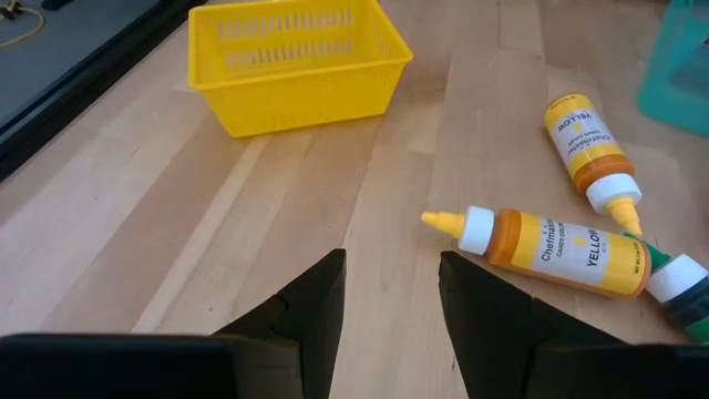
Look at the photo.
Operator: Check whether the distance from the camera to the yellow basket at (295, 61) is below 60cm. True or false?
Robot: true
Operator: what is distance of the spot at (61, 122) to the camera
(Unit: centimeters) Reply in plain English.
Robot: The spot at (61, 122) lies at roughly 27.8cm from the camera.
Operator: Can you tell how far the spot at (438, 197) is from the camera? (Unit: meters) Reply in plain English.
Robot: Relative to the camera, the spot at (438, 197) sits at a depth of 0.250m.
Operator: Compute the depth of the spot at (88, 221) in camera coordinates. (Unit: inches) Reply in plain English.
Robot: The camera is separated from the spot at (88, 221) by 9.0in.
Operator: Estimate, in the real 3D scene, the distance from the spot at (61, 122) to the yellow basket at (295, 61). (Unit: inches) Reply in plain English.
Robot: The distance separating the spot at (61, 122) and the yellow basket at (295, 61) is roughly 7.7in.
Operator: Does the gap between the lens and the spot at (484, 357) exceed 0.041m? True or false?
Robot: true
